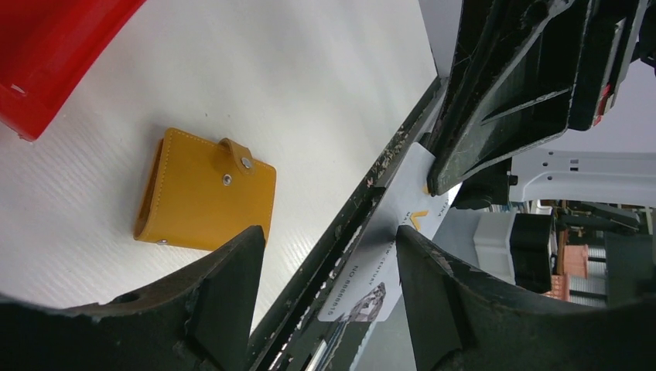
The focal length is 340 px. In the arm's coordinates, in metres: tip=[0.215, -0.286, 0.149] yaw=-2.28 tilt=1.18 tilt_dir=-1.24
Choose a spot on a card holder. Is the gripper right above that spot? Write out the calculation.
Card holder: at (210, 189)
Where the gripper would land: (329, 228)
Offset right in the picture ≈ 0.017 m (as if seen from straight overhead; perspective puts the point's pixel left of the landing spot)
Offset up in the picture ≈ 0.021 m
Picture right, in the arm's axes = (cos(yaw), sin(yaw)) = (cos(-2.28), sin(-2.28)) = (-0.651, -0.759)
Picture up, in the arm's axes = (-sin(yaw), cos(yaw)) = (0.759, -0.651)
Move = offset right · picture right + offset up · picture up = 0.017 · (-0.651, -0.759) + 0.021 · (0.759, -0.651) = (0.005, -0.027) m
Target = tip + move = (0.215, -0.286) + (0.005, -0.027) = (0.220, -0.313) m
Length of the move = √(0.005² + (-0.027)²) = 0.027 m
Lined up (within 0.02 m)? 0.027 ≥ 0.02, so no
